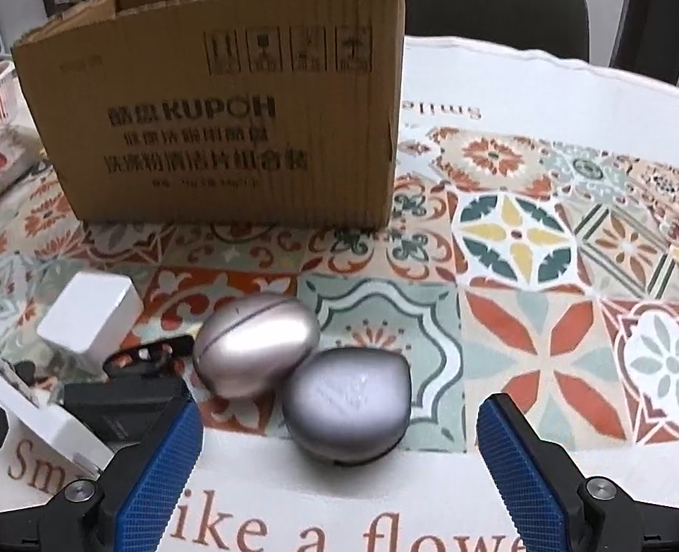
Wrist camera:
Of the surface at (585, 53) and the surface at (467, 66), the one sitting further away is the surface at (585, 53).
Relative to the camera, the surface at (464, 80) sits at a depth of 45.0 centimetres.
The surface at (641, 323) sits 21.8 centimetres from the camera.
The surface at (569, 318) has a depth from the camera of 22.3 centimetres.
